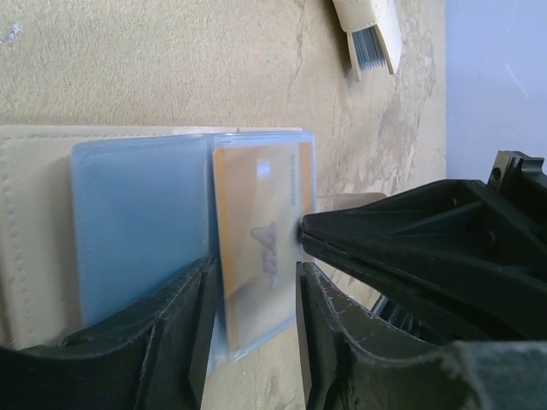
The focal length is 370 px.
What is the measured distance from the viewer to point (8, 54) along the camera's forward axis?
0.317 feet

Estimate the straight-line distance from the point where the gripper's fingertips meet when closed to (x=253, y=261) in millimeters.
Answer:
15

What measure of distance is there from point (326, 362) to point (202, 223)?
0.238ft

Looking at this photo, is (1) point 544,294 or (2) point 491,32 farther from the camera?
(2) point 491,32

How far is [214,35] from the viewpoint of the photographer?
158 mm

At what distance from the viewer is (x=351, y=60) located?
250 millimetres

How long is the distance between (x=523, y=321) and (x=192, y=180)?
0.123 metres

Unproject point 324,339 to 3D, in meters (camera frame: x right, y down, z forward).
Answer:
(0.013, 0.033, 0.091)

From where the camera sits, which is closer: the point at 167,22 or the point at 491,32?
the point at 167,22

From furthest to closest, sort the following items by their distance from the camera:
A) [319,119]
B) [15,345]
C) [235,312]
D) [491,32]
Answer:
1. [491,32]
2. [319,119]
3. [235,312]
4. [15,345]

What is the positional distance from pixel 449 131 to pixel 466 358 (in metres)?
0.668

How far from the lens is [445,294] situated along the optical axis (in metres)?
0.140

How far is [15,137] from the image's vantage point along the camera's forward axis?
99 millimetres

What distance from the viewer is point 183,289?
0.350 feet

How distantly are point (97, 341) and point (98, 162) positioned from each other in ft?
0.189

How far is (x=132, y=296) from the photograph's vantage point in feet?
0.398

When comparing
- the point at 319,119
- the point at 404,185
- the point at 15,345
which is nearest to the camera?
the point at 15,345

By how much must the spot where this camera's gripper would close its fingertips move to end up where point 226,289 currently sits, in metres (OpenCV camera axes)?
(-0.012, 0.010, 0.005)

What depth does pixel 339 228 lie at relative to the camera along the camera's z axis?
0.171m

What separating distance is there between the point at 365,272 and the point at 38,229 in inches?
4.87

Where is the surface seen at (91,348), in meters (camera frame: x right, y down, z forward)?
(-0.031, 0.025, 0.063)

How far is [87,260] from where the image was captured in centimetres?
10.9

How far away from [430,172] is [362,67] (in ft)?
0.991

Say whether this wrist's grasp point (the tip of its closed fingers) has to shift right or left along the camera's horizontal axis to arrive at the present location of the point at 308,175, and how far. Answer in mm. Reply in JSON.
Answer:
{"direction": "right", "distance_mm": 25}

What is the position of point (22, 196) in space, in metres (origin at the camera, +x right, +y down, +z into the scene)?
(-0.069, -0.002, 0.101)

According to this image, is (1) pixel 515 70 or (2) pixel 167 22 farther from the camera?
(1) pixel 515 70

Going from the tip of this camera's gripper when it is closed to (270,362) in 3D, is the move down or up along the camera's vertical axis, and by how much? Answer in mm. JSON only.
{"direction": "down", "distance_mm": 65}
